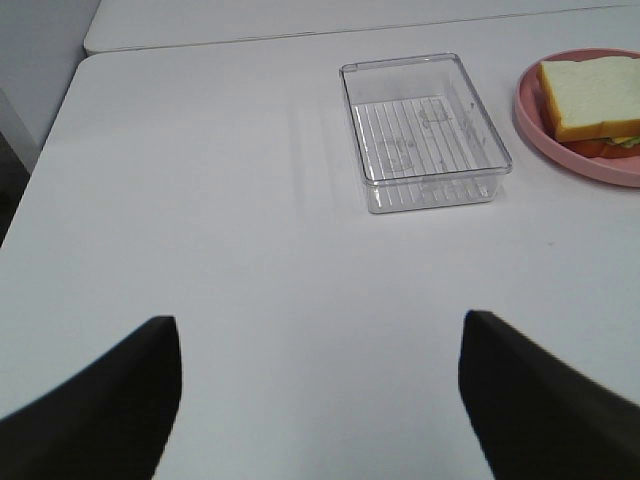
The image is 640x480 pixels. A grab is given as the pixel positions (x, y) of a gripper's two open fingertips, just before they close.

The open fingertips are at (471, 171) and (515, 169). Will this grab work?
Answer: No

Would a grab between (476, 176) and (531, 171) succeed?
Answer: No

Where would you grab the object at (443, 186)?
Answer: [[451, 135], [501, 130]]

